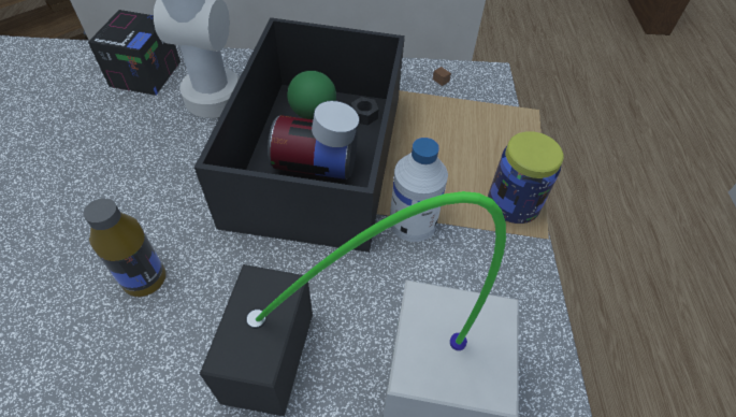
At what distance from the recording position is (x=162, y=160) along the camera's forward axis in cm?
72.8

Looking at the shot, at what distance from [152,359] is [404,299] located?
292 mm

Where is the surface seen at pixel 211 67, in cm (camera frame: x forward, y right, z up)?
(73.1, -22.5, 20.4)

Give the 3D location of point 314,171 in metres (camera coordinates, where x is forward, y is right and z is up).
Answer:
(0.680, -0.072, 0.050)

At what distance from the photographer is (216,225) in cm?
65.0

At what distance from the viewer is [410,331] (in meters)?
0.446

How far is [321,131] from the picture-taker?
62.7 cm

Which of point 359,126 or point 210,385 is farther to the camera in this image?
point 359,126

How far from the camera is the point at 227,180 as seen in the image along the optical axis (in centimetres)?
57.1

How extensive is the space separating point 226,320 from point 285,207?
0.160 metres

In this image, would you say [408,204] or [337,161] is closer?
[408,204]

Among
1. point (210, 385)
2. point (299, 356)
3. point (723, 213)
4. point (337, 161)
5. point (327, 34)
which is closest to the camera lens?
point (210, 385)

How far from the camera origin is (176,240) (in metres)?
0.648

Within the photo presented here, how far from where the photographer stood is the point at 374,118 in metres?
0.781

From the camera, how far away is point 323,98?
26.34 inches

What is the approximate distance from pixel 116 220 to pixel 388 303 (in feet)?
1.005

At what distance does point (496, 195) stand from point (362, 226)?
0.190 meters
